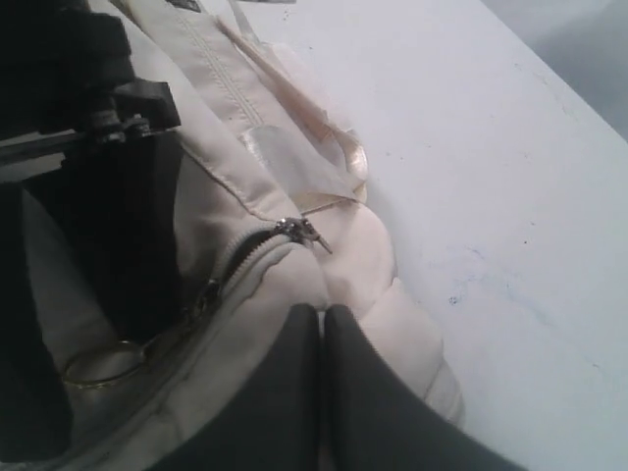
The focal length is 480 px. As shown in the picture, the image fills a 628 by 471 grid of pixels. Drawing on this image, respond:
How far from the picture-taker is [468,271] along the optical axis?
40.5 centimetres

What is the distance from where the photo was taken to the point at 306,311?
4.45 inches

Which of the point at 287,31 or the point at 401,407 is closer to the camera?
the point at 401,407

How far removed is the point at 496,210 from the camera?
0.444 metres

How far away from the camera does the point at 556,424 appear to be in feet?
1.183

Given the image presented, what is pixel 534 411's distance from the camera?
36.1 cm

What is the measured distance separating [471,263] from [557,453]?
150 mm

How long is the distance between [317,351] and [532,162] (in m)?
0.451

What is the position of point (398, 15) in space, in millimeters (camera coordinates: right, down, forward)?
(96, -223, 543)

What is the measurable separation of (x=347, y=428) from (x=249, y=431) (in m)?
0.014

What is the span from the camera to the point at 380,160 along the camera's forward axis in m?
0.439

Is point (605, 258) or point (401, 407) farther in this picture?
point (605, 258)

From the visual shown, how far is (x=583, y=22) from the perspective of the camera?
543 mm

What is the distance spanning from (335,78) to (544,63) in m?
0.269

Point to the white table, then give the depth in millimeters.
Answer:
[511, 196], 456 millimeters

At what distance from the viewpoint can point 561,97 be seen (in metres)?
0.545

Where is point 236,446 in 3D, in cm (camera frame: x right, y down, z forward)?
(-1.0, 3.0, 6.4)

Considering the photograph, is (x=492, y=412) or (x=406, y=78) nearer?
(x=492, y=412)
